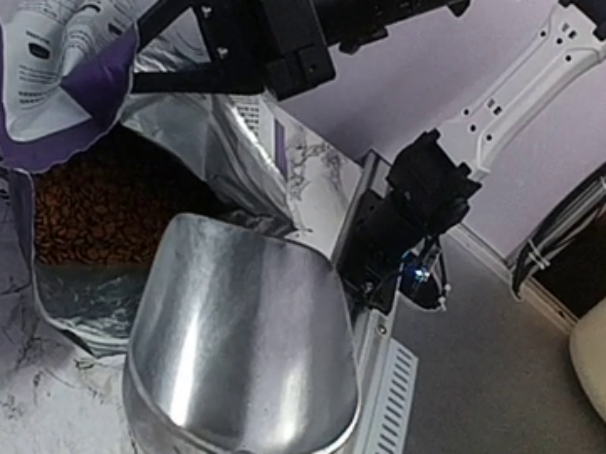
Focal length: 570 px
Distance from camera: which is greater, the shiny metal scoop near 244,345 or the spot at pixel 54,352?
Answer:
Farther: the spot at pixel 54,352
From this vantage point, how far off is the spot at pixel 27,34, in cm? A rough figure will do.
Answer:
30 centimetres, roughly.
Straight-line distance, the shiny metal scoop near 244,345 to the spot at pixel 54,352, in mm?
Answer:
About 247 millimetres, straight-line.
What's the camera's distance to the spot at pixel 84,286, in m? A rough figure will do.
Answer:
The depth is 0.31 metres.
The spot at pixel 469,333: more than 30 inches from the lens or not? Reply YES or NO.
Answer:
NO
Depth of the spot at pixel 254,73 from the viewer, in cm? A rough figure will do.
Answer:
Approximately 26 centimetres.
